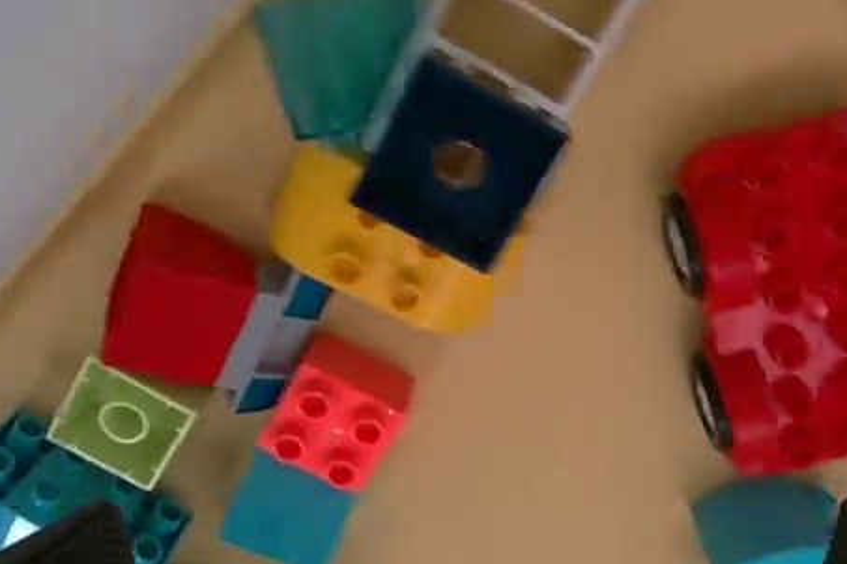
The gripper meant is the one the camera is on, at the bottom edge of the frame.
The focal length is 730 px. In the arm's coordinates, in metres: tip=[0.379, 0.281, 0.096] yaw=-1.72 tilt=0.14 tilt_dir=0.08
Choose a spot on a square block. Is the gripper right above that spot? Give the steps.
Square block: at (460, 159)
Going straight down, the gripper lands at: (494, 283)
Offset right in the image ≈ -0.006 m
Offset up in the image ≈ 0.039 m
Image right, in the arm's axes = (cos(yaw), sin(yaw)) = (cos(-1.72), sin(-1.72)) = (-0.149, -0.989)
Image up, in the arm's axes = (-sin(yaw), cos(yaw)) = (0.989, -0.149)
Move = offset right · image right + offset up · image up = -0.006 · (-0.149, -0.989) + 0.039 · (0.989, -0.149) = (0.039, 0.000) m
Goal = tip + move = (0.379, 0.281) + (0.039, 0.000) = (0.418, 0.281) m
Length of the move = √(0.039² + 0.000²) = 0.039 m
Lined up (within 0.02 m)? 0.039 ≥ 0.02, so no
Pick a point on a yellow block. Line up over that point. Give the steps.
Yellow block: at (337, 243)
Going straight down, the gripper lands at: (494, 283)
Offset right in the image ≈ -0.039 m
Offset up in the image ≈ 0.012 m
Image right, in the arm's axes = (cos(yaw), sin(yaw)) = (cos(-1.72), sin(-1.72)) = (-0.149, -0.989)
Image up, in the arm's axes = (-sin(yaw), cos(yaw)) = (0.989, -0.149)
Move = offset right · image right + offset up · image up = -0.039 · (-0.149, -0.989) + 0.012 · (0.989, -0.149) = (0.018, 0.037) m
Goal = tip + move = (0.379, 0.281) + (0.018, 0.037) = (0.397, 0.318) m
Length of the move = √(0.018² + 0.037²) = 0.041 m
Lined up before the move (within 0.02 m)? 0.041 ≥ 0.02, so no
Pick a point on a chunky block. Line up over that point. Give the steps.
Chunky block: at (113, 421)
Going straight down, the gripper lands at: (494, 283)
Offset right in the image ≈ -0.106 m
Offset up in the image ≈ -0.040 m
Image right, in the arm's axes = (cos(yaw), sin(yaw)) = (cos(-1.72), sin(-1.72)) = (-0.149, -0.989)
Image up, in the arm's axes = (-sin(yaw), cos(yaw)) = (0.989, -0.149)
Move = offset right · image right + offset up · image up = -0.106 · (-0.149, -0.989) + (-0.040) · (0.989, -0.149) = (-0.024, 0.111) m
Goal = tip + move = (0.379, 0.281) + (-0.024, 0.111) = (0.355, 0.392) m
Length of the move = √((-0.024)² + 0.111²) = 0.114 m
Lined up before the move (within 0.02 m)? 0.114 ≥ 0.02, so no
